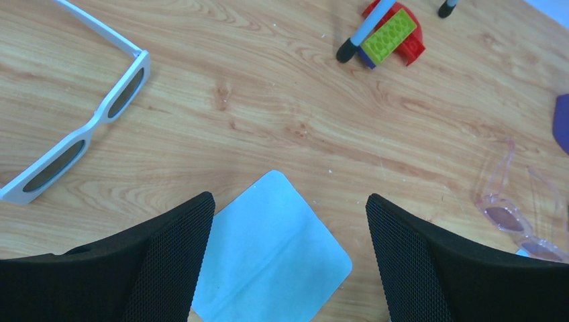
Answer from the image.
The actual distance between the point at <145, 84> and the point at <532, 54> is close to 68cm.
Measured point to point, the point at <396, 280> and the point at <514, 94> are 54cm apart.
The distance from the camera to the point at <514, 94> comes out to 49cm.
The straight-line distance between the point at <351, 107> and the point at <391, 58> is 11cm.
In this photo, of the point at <187, 279> and the point at <532, 54>, the one closer to the camera is the point at <187, 279>.
The range from the camera to the point at <145, 84> is 27cm.
In camera coordinates, the point at <391, 58> has a depth of 40cm.
